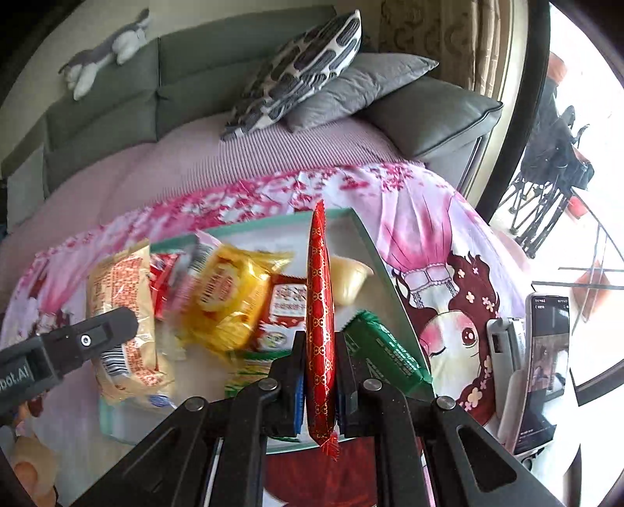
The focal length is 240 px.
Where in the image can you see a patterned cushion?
(300, 66)

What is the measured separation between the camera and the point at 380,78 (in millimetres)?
406

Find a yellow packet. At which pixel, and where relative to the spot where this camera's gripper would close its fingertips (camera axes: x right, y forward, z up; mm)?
[230, 296], offset (-65, 43, 20)

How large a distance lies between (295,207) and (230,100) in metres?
0.72

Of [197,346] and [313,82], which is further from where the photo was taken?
[313,82]

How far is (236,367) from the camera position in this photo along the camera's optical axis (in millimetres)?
171

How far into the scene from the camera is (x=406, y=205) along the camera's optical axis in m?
0.33

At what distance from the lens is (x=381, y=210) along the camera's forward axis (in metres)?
0.32

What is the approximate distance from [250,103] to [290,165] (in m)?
0.21

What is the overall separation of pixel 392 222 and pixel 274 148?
289 millimetres

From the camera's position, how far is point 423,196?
1.123 feet

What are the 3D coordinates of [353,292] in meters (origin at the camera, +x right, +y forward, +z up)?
(0.034, 0.213, -0.016)

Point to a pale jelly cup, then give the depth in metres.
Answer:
(349,279), 0.211 metres

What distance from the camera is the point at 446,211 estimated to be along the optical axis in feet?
1.05

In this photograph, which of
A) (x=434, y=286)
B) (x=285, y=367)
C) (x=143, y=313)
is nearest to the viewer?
(x=285, y=367)

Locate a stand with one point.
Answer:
(511,404)

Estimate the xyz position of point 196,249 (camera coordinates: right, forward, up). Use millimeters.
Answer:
(-120, 220, 26)

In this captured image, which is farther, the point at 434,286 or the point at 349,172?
the point at 349,172

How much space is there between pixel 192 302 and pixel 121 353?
91 mm

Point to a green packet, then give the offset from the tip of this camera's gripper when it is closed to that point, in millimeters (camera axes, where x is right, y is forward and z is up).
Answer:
[390, 351], offset (53, 33, -19)

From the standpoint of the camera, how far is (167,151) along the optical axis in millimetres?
490

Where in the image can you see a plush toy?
(105,51)

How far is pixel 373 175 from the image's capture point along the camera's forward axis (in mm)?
371
